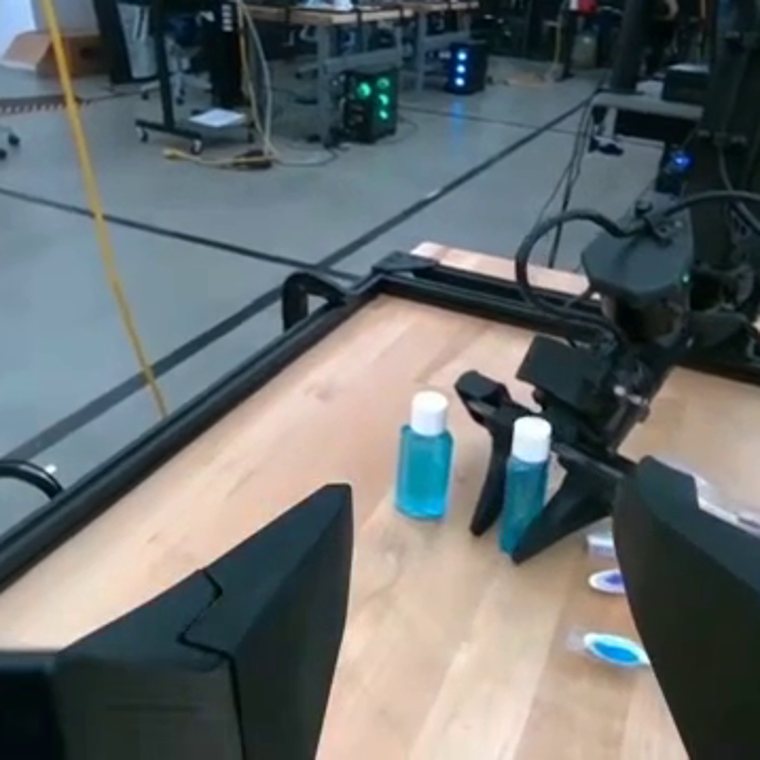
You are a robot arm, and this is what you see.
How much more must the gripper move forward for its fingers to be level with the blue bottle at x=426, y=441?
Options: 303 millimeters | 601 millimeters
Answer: 303 millimeters
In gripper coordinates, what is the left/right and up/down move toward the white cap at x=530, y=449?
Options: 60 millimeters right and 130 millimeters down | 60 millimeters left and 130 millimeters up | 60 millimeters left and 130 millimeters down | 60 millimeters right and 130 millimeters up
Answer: 60 millimeters right and 130 millimeters down
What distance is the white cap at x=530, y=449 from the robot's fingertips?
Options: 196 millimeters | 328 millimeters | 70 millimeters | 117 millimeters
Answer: 328 millimeters
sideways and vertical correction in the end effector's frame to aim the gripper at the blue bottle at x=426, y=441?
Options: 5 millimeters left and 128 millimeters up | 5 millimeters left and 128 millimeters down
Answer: 5 millimeters left and 128 millimeters down
